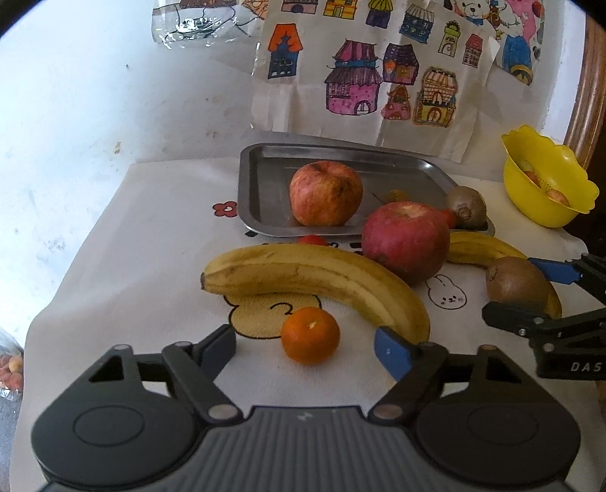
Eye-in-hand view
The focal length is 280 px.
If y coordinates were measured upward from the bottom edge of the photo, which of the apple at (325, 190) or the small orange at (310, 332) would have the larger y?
The apple
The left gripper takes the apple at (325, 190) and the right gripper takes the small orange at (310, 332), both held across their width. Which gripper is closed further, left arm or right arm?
Right arm
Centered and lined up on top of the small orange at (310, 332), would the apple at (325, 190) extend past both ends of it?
Yes
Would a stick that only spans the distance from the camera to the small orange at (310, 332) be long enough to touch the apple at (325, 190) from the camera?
No
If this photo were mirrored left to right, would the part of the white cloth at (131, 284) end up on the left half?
No
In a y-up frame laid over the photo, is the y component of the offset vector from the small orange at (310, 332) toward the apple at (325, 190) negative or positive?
Positive
